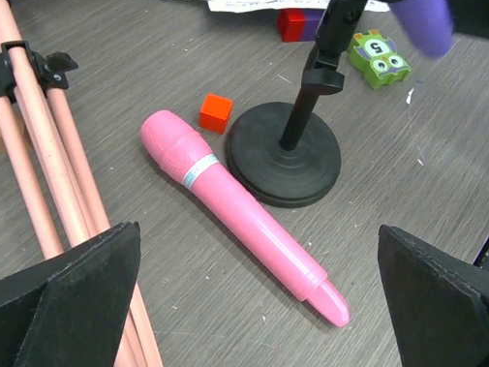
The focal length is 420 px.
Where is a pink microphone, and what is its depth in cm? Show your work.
Pixel: (178, 147)
Edges: (147, 118), (348, 319)
Size in the image = √((348 − 147)² + (319 − 118)²) = 284 px
Real size ≈ 23.2 cm
Distance = focal length × real size / size in the image = 420 × 23.2 / 284 = 34.3 cm
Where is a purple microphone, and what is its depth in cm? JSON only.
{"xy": [420, 12], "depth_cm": 24.4}
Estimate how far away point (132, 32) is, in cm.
45.1
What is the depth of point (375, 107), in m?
0.464
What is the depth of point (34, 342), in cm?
8.1
